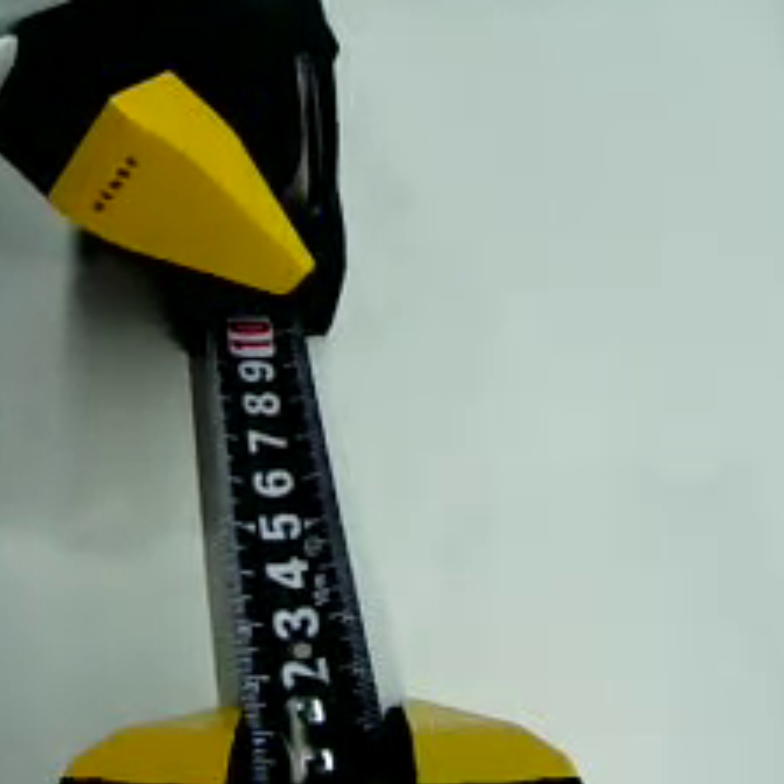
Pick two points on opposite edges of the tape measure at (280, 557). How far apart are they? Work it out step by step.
Real size ≈ 2.5 cm
Edges: (215, 571), (345, 545)
Size in pixels = √((345 - 215)² + (571 - 545)²) = 133 px
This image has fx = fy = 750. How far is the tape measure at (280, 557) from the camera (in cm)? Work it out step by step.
Distance from the camera = focal length × real size / size in pixels = 750 × 2.5 / 133 = 14.1 cm
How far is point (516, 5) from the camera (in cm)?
30.3
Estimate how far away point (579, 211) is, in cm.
21.0
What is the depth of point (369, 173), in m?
0.223
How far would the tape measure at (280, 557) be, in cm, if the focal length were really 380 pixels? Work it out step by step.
Distance from the camera = focal length × real size / size in pixels = 380 × 2.5 / 133 = 7.1 cm
